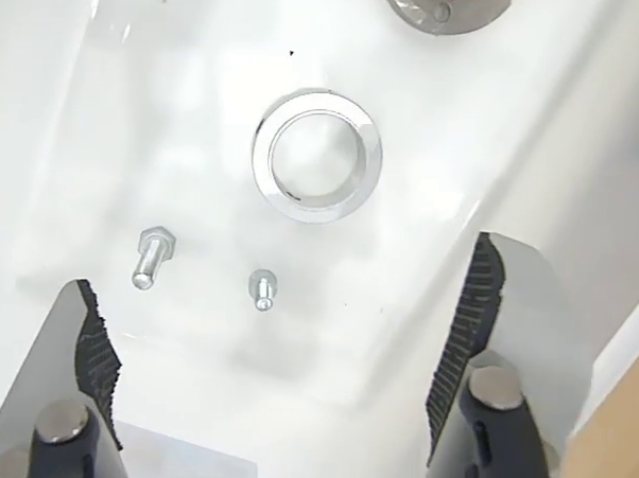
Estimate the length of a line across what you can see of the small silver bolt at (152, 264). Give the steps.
True size ≈ 2.5 cm
Edges: (148, 289), (160, 227)
Size in pixels = √((160 - 148)² + (289 - 227)²) = 63 px
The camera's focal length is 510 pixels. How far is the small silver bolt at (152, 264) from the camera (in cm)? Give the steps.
Distance = focal length · true size / size in pixels = 510 · 2.5 / 63 = 20.2 cm
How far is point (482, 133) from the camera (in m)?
0.206
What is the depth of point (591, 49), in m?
0.196
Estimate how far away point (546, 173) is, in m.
0.215
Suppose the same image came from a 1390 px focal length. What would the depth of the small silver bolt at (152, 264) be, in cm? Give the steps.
Distance = focal length · true size / size in pixels = 1390 · 2.5 / 63 = 55.2 cm
